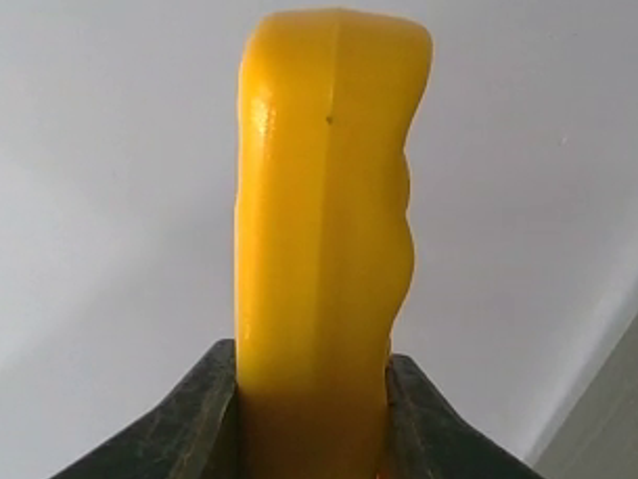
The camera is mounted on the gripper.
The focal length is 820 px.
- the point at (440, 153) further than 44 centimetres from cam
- yes
